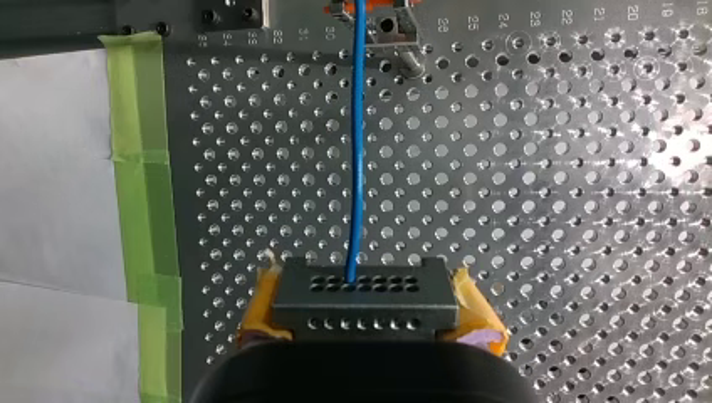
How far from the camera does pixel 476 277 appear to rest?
37.0cm

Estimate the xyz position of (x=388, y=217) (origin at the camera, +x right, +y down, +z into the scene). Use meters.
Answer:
(0.023, 0.001, 0.376)

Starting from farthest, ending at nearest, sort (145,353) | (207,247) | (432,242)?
1. (145,353)
2. (207,247)
3. (432,242)

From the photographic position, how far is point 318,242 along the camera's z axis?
0.390 m

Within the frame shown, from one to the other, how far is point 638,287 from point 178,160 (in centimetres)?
35.2

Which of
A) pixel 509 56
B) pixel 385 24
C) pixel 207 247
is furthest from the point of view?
pixel 207 247

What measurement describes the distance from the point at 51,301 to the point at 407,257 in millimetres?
322

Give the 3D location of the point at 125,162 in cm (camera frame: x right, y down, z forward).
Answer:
(-19.0, -4.4, 41.3)

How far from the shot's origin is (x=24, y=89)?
16.79 inches

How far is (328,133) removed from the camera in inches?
14.79

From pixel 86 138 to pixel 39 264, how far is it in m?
0.125

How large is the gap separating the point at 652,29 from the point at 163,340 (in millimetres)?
432

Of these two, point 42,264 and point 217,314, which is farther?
point 42,264

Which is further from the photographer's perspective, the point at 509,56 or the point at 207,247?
the point at 207,247

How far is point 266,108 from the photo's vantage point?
383 millimetres

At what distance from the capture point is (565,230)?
1.156 feet

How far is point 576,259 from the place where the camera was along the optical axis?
35.3cm

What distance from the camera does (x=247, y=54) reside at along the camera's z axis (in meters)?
0.379

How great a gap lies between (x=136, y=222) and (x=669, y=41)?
410 mm

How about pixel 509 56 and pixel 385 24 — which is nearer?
pixel 385 24

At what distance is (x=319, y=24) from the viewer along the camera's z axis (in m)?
0.365

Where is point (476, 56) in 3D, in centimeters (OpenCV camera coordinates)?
(8.1, -10.9, 34.7)

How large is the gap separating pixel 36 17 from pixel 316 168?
0.270m
